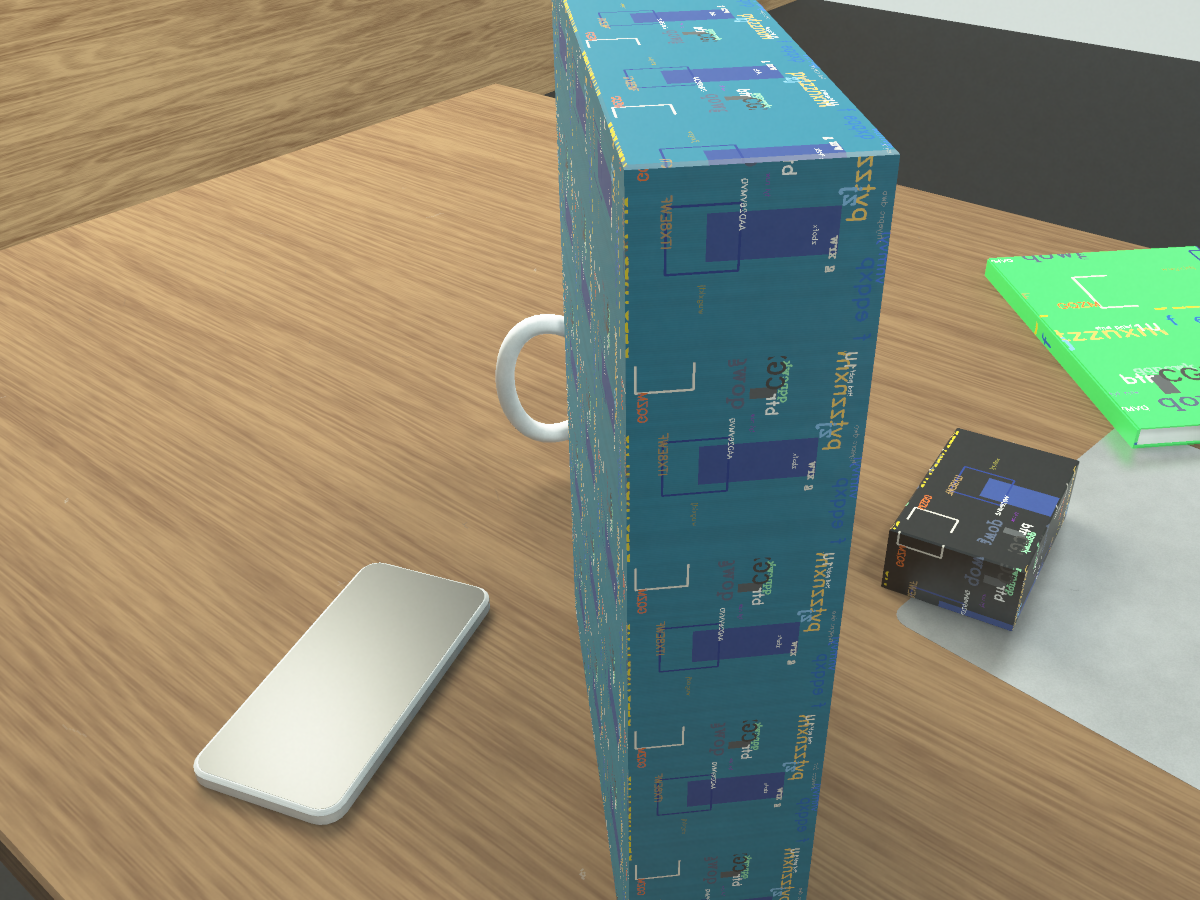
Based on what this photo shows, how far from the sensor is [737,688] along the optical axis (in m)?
0.32

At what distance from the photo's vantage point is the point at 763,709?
32.7 centimetres

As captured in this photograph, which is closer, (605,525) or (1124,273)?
(605,525)

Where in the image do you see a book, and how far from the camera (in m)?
(1119,332), 0.742 m

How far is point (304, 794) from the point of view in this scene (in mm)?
456

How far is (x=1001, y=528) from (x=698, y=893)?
0.829ft

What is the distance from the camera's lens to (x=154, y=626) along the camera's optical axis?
0.55 metres

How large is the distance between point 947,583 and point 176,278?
0.60 metres

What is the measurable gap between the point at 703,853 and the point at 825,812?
113mm

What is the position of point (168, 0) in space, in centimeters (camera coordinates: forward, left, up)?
(307.6, 111.9, 116.6)

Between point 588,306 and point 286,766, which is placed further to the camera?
point 286,766

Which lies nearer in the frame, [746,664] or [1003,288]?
[746,664]

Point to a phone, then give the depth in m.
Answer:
[343,694], 0.500 m

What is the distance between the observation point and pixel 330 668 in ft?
1.68

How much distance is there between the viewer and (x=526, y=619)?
21.63 inches

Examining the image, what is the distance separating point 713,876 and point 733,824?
2.4 cm

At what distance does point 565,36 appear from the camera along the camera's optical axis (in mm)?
357

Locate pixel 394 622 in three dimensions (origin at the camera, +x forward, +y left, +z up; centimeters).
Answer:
(53.7, 9.3, -7.8)

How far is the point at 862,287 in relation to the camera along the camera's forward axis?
0.26 metres
